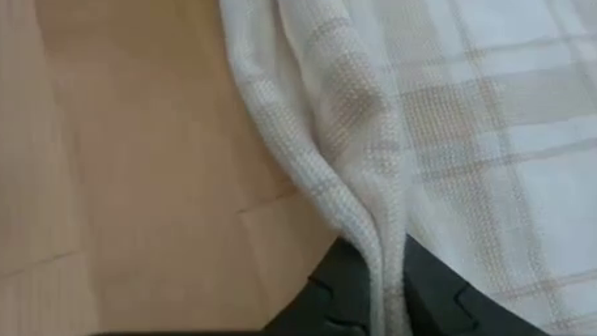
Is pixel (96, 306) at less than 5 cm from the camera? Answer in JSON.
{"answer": false}
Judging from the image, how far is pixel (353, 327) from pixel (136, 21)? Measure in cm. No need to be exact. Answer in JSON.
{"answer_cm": 15}
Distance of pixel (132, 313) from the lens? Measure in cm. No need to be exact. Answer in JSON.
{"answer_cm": 13}
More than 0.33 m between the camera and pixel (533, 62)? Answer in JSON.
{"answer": false}
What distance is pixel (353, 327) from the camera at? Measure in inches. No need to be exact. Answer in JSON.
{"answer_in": 2}
